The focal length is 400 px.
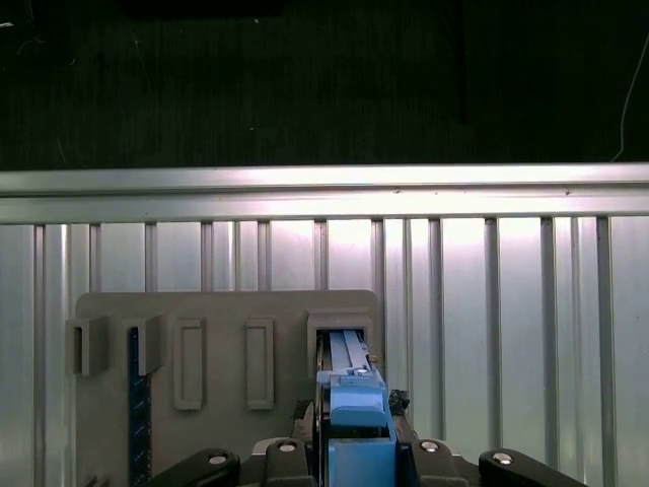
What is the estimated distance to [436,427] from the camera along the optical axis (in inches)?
10.95

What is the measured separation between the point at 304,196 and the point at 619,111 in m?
1.227

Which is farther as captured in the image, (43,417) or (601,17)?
(601,17)

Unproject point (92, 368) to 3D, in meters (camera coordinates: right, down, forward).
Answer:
(-0.147, 0.076, 0.251)

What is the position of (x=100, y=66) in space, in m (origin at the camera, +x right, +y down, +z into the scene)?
(-0.622, -0.505, 1.103)

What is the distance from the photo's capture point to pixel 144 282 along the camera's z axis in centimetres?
27.7

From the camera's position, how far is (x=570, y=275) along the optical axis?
0.280 m

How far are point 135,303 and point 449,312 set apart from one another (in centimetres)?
21.6

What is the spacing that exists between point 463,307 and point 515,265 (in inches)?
1.86

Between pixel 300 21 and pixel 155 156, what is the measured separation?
0.548 meters

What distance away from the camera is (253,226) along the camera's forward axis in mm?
279

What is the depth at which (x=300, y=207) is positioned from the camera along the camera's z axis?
0.279m

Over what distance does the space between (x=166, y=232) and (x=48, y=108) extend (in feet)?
3.678

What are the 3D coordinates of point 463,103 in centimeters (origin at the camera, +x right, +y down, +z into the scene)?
(38.3, -39.6, 109.8)

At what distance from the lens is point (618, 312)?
279 millimetres

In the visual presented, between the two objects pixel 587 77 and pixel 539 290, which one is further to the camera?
pixel 587 77

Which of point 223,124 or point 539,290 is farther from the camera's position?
point 223,124

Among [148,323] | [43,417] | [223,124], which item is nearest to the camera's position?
[148,323]

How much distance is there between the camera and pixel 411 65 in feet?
3.605

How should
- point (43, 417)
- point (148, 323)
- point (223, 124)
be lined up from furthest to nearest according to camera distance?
point (223, 124), point (43, 417), point (148, 323)

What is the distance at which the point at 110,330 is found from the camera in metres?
0.266

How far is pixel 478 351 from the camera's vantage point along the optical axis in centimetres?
27.9

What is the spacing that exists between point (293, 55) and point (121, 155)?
550 mm
